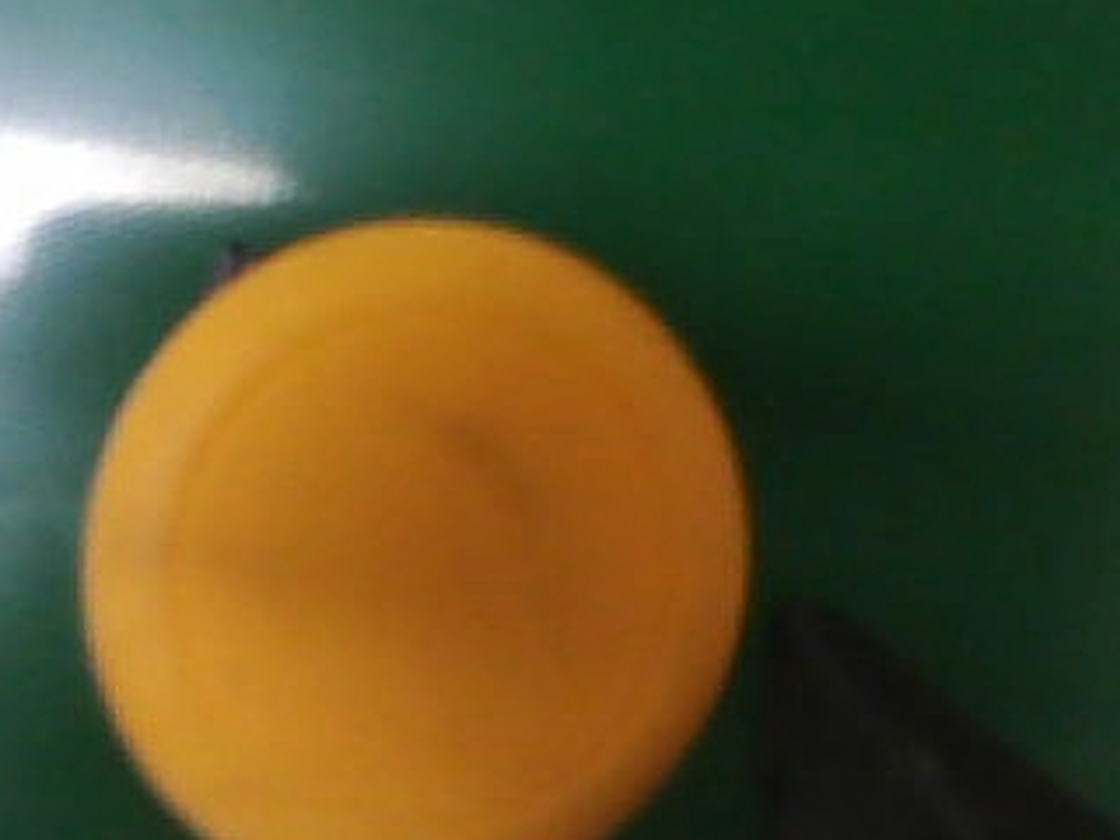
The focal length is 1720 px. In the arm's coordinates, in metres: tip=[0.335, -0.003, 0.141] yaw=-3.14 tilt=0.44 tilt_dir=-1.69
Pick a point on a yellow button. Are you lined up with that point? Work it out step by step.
Yellow button: pixel (418, 540)
Going straight down, the gripper lands at: (386, 754)
Offset right in the picture ≈ 0.003 m
Offset up in the picture ≈ 0.014 m
Picture right, in the arm's axes = (cos(yaw), sin(yaw)) = (cos(-3.14), sin(-3.14)) = (-1.000, -0.002)
Picture up, in the arm's axes = (-sin(yaw), cos(yaw)) = (0.002, -1.000)
Move = offset right × picture right + offset up × picture up = 0.003 × (-1.000, -0.002) + 0.014 × (0.002, -1.000) = (-0.003, -0.014) m
Goal = tip + move = (0.335, -0.003) + (-0.003, -0.014) = (0.332, -0.017) m
Length of the move = √((-0.003)² + (-0.014)²) = 0.014 m
Lined up (within 0.02 m)? 0.014 < 0.02, so yes
